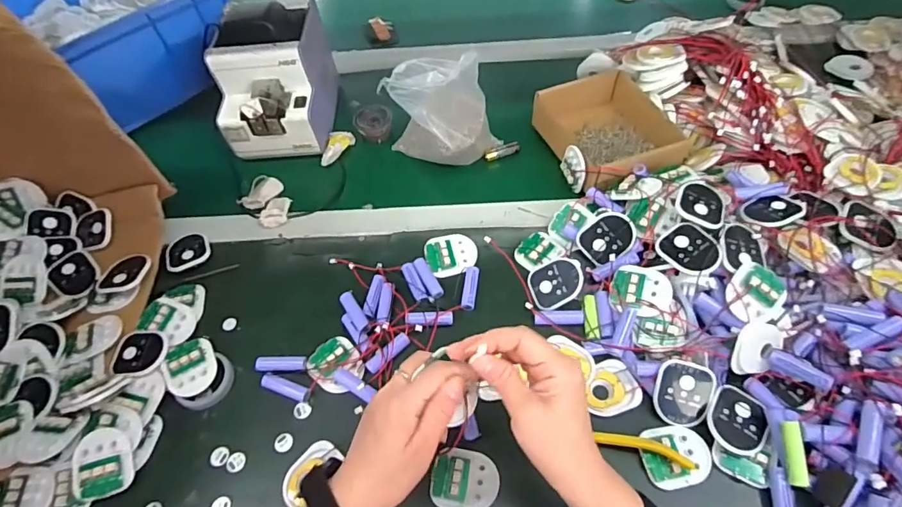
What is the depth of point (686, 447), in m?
0.43
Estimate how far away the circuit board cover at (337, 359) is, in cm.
50.4
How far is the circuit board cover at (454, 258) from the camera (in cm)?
56.7
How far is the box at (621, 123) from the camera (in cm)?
64.5
